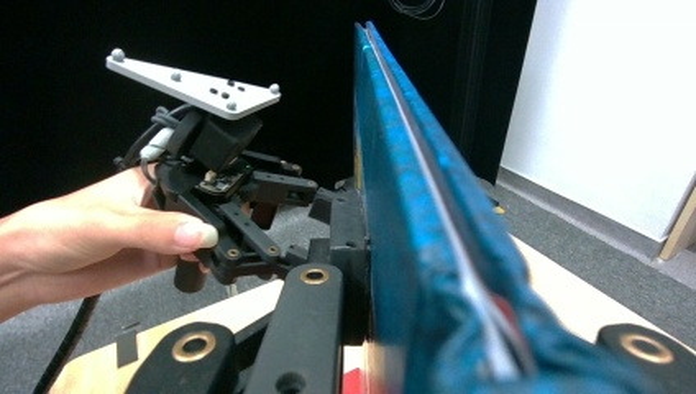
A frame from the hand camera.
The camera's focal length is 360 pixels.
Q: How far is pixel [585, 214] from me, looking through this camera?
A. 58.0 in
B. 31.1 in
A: A
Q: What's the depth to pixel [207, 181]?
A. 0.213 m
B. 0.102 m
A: A
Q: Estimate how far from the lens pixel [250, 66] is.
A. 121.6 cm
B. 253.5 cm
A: A
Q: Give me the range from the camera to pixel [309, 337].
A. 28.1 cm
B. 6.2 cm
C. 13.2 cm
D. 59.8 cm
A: B
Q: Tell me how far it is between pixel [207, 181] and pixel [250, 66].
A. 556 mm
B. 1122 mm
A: B
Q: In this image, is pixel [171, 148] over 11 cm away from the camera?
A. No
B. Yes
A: B
